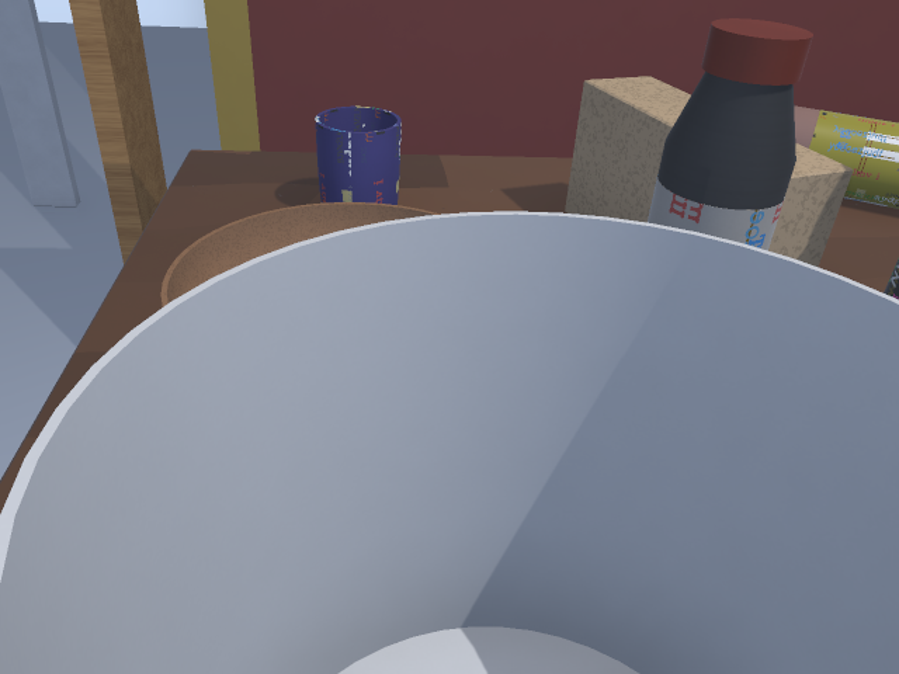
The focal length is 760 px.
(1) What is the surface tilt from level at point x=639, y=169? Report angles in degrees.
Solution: 90
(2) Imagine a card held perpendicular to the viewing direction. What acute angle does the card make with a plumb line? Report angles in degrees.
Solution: 33
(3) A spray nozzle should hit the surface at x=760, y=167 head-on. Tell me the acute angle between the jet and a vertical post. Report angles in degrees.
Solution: 74
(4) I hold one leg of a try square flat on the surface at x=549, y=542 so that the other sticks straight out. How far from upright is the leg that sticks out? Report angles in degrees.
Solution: 90
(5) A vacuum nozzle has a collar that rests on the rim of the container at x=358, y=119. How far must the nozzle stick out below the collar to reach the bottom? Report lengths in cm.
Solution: 5
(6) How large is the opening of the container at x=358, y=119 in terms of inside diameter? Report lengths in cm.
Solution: 4
